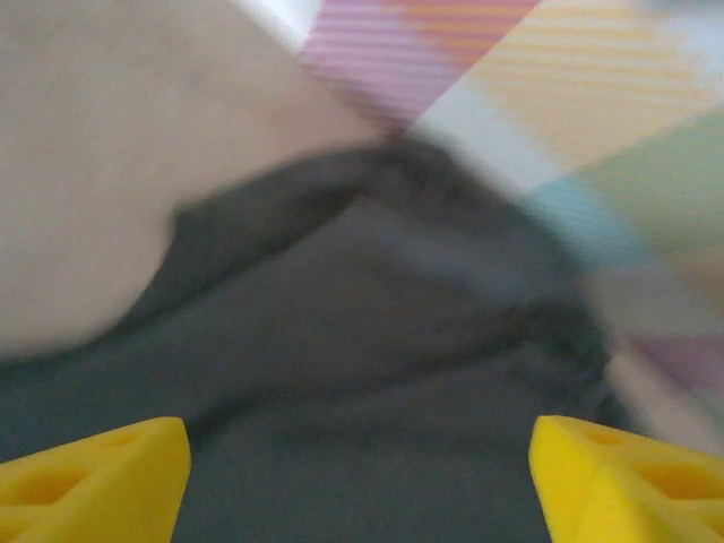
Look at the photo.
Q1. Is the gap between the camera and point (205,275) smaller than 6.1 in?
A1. Nope.

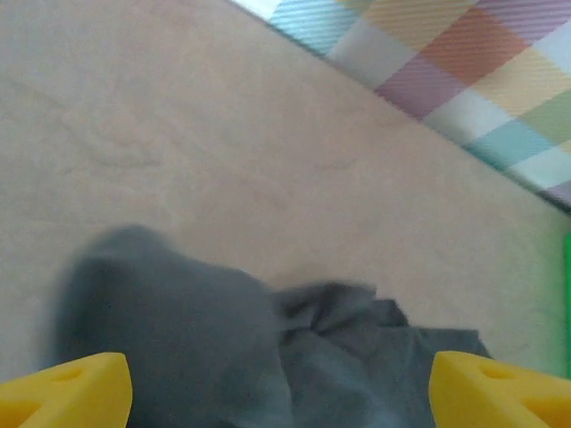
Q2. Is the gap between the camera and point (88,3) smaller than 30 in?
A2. Yep.

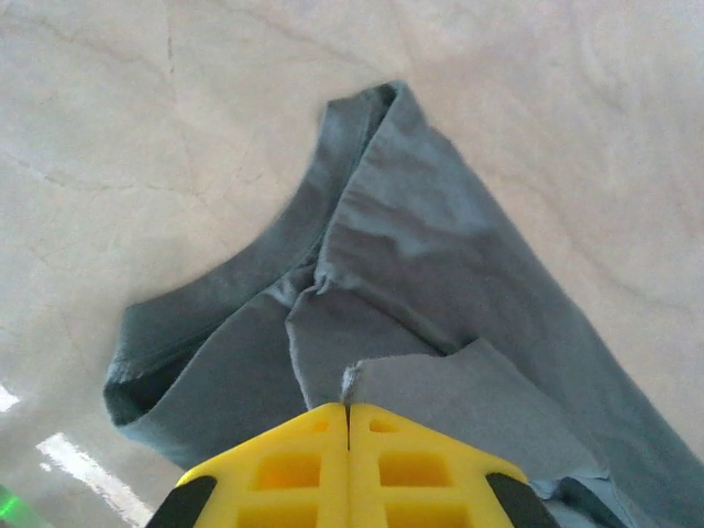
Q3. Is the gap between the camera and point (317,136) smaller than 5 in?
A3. Nope.

